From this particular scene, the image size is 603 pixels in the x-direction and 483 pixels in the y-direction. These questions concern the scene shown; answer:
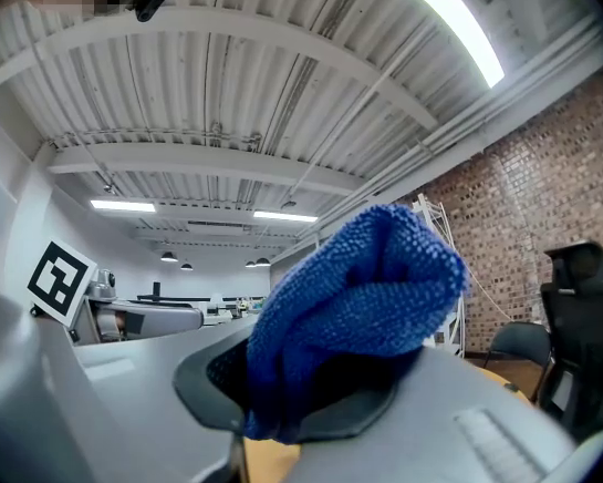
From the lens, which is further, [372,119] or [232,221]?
[232,221]

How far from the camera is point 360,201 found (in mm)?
2835

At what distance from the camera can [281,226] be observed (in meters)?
4.207

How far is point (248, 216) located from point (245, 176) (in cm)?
168.1

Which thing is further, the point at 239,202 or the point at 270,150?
the point at 239,202

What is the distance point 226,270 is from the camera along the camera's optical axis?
4380mm

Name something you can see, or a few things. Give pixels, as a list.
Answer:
- cloth [351, 310]

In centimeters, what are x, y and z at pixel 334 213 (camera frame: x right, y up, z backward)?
(65.9, 55.6, -325.4)

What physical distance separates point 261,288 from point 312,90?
4.533 m

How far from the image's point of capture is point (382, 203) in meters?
2.627

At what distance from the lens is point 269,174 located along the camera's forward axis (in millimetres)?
2009

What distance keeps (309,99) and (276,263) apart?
4045 millimetres

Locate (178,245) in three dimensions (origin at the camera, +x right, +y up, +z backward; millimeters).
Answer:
(-3367, -136, -3935)

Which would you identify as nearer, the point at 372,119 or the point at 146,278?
the point at 372,119

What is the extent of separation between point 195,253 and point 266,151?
3.573 metres

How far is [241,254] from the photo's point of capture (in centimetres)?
457.4

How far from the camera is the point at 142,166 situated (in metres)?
1.383

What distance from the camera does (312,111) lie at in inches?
59.46
